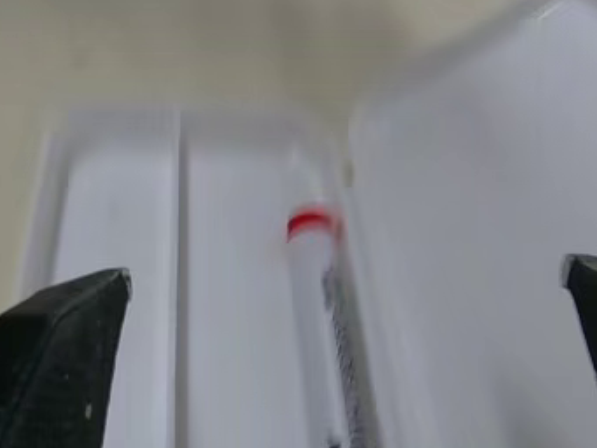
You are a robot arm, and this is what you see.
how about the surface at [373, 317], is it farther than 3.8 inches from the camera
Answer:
yep
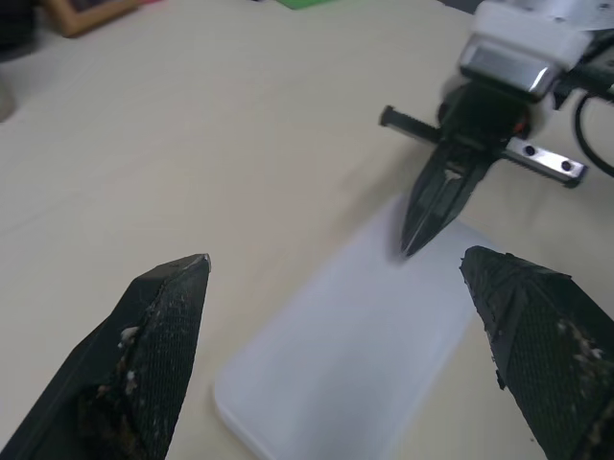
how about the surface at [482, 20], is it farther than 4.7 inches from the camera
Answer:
yep
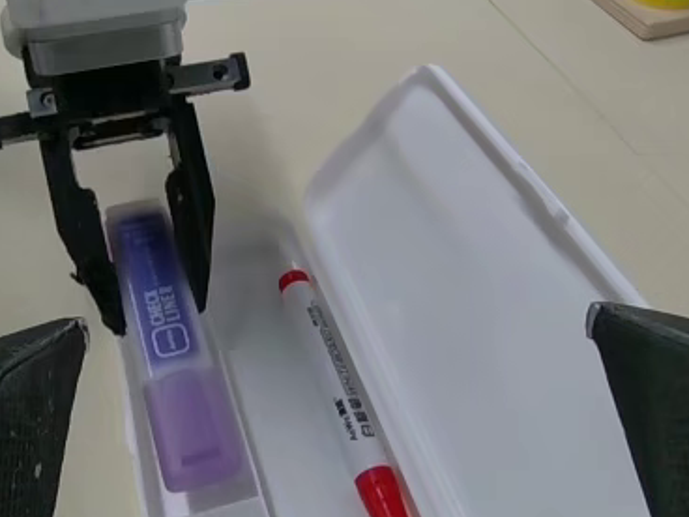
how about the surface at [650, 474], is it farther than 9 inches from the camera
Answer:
nope
